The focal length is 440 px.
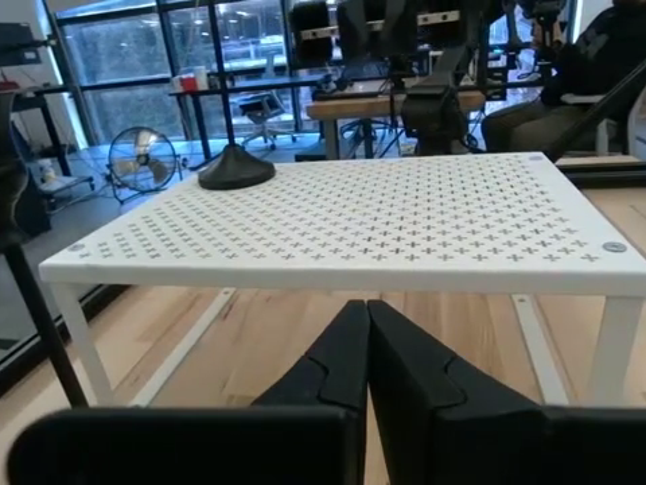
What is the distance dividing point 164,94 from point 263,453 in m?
5.456

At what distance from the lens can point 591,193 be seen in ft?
2.241

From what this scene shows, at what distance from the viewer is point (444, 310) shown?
0.432m

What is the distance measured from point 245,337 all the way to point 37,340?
0.197 metres

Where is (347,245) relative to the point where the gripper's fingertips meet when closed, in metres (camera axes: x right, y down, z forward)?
(0.003, -0.018, 0.139)

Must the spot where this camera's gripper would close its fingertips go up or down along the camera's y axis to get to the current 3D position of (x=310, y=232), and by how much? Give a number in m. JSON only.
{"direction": "up", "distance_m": 0.027}

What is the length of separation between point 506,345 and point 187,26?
5.027m

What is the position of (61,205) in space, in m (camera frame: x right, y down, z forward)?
(-2.664, -0.377, 4.448)

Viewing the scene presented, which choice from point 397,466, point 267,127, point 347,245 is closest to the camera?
point 397,466

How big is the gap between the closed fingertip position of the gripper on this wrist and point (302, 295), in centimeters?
38.3

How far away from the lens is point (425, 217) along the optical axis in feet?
0.902

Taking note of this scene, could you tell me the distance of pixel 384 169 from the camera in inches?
15.33

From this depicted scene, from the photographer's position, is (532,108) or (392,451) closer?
(392,451)

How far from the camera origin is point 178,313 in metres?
0.484

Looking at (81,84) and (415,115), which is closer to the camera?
(415,115)

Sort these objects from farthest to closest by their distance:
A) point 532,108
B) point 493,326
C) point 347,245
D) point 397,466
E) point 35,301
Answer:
point 532,108
point 493,326
point 347,245
point 35,301
point 397,466

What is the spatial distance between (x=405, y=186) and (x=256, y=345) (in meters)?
0.203

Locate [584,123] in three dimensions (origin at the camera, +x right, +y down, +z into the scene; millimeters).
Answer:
(404, -184, 664)

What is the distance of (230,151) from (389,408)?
34.5 centimetres

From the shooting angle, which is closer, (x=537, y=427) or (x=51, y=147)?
(x=537, y=427)

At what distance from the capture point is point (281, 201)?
13.19 inches

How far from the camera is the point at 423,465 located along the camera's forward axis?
64 millimetres

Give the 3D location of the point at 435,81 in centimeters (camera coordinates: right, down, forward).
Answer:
(17.9, -25.5, 69.1)

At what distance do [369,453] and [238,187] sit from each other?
9.12 inches

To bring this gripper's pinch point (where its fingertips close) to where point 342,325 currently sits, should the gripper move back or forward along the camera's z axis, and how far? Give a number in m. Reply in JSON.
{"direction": "back", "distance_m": 0.020}

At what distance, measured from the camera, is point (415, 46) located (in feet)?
1.581

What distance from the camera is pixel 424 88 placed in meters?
0.692
